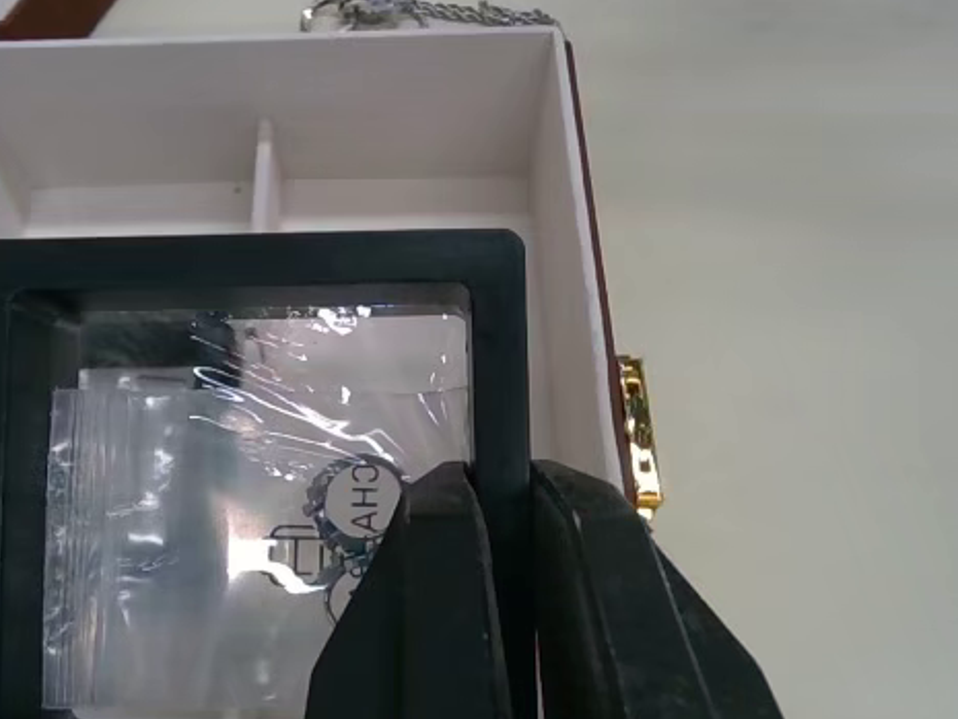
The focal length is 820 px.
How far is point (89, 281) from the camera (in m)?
0.096
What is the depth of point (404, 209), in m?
0.240
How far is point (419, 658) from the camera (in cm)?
6.2
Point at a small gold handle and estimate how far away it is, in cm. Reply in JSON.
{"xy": [639, 429], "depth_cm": 16.8}
